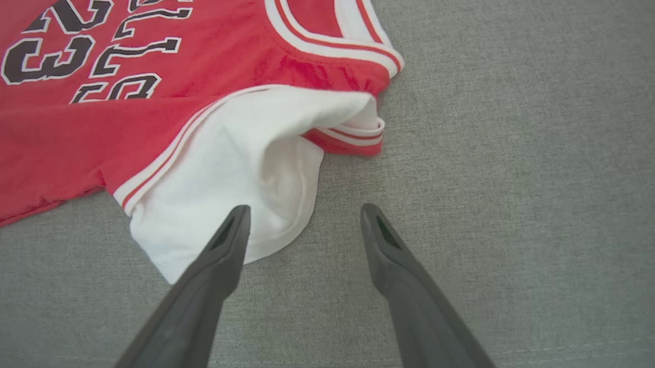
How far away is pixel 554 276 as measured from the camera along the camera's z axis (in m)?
0.131

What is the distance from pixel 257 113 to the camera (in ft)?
0.349

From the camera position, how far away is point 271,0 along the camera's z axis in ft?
0.583

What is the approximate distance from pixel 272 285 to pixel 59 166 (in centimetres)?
15.3

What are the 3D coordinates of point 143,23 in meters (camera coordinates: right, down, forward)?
(-0.131, -0.115, 0.186)

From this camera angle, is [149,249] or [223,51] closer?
[149,249]

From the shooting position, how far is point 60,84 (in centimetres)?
17.9

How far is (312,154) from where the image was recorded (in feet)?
0.461

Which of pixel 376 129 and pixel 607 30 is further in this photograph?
pixel 607 30

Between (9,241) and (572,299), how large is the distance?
31.9cm

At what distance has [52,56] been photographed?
192 mm

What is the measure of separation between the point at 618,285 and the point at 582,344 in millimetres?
32

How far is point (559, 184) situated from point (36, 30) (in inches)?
14.64

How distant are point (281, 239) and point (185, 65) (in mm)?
128

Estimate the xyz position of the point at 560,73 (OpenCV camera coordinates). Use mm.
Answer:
(125, -60, 149)

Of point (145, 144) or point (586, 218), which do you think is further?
point (145, 144)

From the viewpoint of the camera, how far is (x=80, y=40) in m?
0.193

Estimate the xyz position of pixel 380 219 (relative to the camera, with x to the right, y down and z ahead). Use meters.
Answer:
(0.019, 0.012, 0.099)

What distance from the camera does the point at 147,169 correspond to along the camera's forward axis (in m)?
0.140

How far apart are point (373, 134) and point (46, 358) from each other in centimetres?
23.2

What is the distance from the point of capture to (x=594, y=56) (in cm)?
15.1
